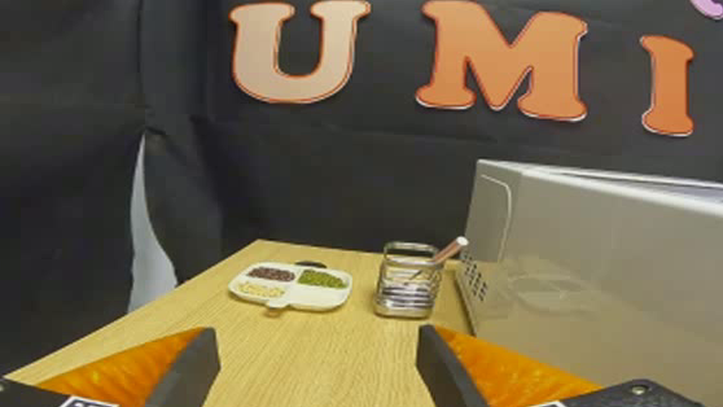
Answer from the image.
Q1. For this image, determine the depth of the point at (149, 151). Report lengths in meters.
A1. 0.977m.

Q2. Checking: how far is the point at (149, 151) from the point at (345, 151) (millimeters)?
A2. 523mm.

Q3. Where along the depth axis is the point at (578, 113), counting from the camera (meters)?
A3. 0.816m.

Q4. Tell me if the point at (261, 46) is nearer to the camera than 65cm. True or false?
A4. False.

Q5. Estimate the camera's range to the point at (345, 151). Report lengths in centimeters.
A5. 92.1cm.

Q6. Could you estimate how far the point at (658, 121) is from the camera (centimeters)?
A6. 78.4cm.

